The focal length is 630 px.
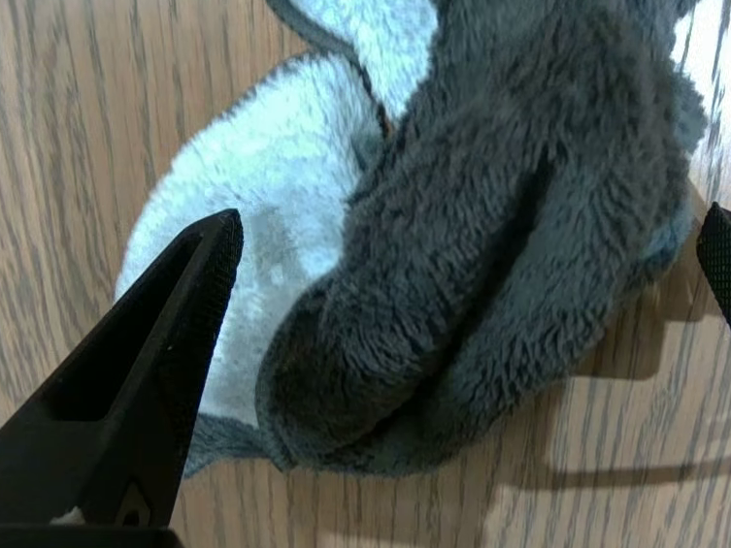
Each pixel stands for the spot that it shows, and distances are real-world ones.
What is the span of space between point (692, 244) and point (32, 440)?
15.3 centimetres

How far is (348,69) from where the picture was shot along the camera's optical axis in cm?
15.2

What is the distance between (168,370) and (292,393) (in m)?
0.04

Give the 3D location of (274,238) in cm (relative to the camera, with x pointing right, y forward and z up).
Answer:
(-2.2, 15.6, 0.9)

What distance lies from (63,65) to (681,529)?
0.24 metres

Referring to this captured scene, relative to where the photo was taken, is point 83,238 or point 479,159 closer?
point 479,159

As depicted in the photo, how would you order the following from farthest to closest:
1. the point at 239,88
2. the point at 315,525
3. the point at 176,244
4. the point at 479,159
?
the point at 315,525 > the point at 239,88 > the point at 176,244 > the point at 479,159

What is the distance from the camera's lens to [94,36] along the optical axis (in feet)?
0.58

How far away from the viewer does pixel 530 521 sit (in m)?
0.21

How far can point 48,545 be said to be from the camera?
0.198 feet

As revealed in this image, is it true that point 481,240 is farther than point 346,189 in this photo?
No

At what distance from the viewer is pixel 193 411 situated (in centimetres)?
10.2

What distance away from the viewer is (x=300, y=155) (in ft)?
0.49

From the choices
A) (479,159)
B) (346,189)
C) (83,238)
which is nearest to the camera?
(479,159)

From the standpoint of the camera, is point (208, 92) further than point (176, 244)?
Yes

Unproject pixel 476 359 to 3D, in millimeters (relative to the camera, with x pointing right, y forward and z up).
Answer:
(21, 119, -16)

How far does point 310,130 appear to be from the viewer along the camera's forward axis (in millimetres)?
149

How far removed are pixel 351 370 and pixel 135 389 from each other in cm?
4.7

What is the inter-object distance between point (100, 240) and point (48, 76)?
4.9 centimetres

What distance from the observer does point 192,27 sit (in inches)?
6.72

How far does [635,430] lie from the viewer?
188 millimetres

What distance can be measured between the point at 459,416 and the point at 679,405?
0.297 feet

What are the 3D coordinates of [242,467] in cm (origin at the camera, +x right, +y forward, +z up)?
(-4.2, 22.1, -6.6)
